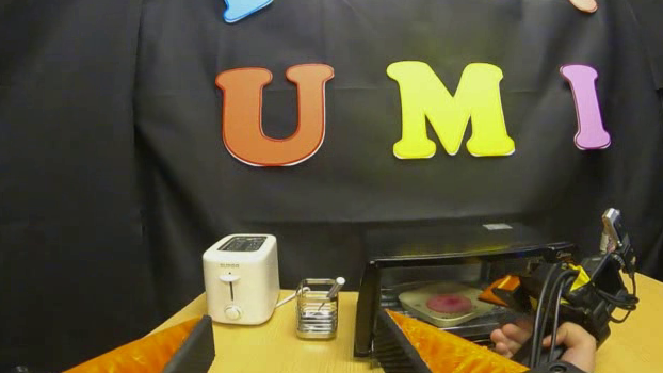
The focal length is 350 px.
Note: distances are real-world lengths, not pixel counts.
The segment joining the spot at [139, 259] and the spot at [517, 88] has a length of 1.156 metres.
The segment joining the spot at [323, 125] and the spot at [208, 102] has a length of 0.310 metres.
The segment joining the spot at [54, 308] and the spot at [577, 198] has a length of 1.367 metres.
